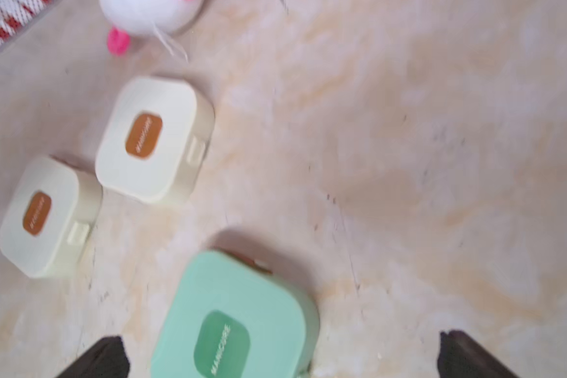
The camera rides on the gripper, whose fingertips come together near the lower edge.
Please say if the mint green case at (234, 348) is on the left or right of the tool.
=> left
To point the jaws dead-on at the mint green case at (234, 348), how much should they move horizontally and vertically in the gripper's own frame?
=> left 3.0 cm, down 11.0 cm
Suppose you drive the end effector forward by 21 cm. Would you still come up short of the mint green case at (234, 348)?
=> no
